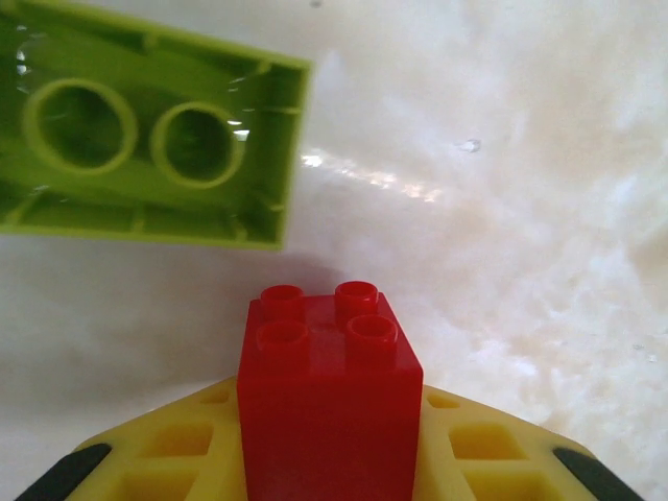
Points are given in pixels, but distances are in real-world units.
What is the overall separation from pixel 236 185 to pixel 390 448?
0.05m

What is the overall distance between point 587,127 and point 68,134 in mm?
135

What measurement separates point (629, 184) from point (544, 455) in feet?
0.39

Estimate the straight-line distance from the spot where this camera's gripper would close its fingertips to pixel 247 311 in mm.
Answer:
29

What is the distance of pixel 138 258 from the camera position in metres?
0.09

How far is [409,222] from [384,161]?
1.9cm

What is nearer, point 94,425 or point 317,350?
point 317,350

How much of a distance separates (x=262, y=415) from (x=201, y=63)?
6.1 centimetres

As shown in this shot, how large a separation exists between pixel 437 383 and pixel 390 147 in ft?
0.26

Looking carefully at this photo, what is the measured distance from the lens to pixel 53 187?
0.226 ft

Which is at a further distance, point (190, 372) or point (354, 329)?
point (190, 372)

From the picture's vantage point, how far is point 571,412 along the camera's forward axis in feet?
0.57

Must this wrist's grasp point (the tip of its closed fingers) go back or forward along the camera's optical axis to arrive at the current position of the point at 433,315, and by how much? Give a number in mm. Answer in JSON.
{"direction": "forward", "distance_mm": 30}

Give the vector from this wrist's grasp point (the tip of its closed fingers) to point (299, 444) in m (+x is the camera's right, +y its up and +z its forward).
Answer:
(-0.006, 0.002, -0.025)

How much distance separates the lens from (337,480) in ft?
0.24

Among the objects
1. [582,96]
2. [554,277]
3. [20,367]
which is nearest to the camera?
[20,367]

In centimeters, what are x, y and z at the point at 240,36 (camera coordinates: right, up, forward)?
(-1.7, 4.3, 8.0)

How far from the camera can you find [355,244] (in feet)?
0.35

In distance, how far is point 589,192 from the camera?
133mm

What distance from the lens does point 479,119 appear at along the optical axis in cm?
10.7

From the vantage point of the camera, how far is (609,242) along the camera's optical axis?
0.14 metres

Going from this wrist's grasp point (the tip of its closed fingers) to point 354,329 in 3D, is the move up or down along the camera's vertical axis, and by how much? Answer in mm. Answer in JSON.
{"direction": "up", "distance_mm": 21}

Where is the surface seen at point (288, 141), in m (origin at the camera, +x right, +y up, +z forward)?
(-0.006, 0.019, 0.068)

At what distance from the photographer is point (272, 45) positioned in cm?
8.3

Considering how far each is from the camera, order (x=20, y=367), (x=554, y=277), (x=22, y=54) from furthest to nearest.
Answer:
(x=554, y=277) → (x=20, y=367) → (x=22, y=54)

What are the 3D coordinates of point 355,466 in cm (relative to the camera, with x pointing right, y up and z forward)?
(0.5, -3.7, 7.2)

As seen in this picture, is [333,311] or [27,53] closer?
[27,53]
